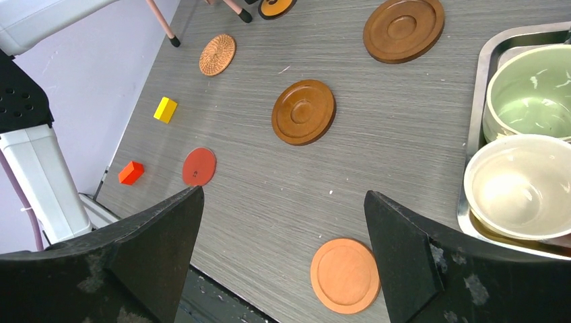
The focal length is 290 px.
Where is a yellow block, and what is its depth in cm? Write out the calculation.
Location: (167, 105)
Endpoints: (161, 120), (170, 99)
Span in the image = sqrt((170 - 161)**2 + (120 - 99)**2) = 23 px
Physical span ~ 5.0 cm
Depth = focal length * physical span / span in the image = 290 * 5.0 / 23 = 63.0 cm
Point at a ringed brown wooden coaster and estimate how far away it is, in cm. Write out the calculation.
Location: (405, 23)
Endpoints: (363, 31), (442, 31)
Span in the image = 442 - 363 = 79 px
Physical span ~ 10.8 cm
Depth = focal length * physical span / span in the image = 290 * 10.8 / 79 = 39.6 cm
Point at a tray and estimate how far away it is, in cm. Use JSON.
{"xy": [518, 40], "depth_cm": 33.5}
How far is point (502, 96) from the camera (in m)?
0.296
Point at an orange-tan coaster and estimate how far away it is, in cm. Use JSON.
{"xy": [345, 280], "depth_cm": 36.0}
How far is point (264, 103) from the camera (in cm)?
51.7
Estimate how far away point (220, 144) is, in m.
0.544
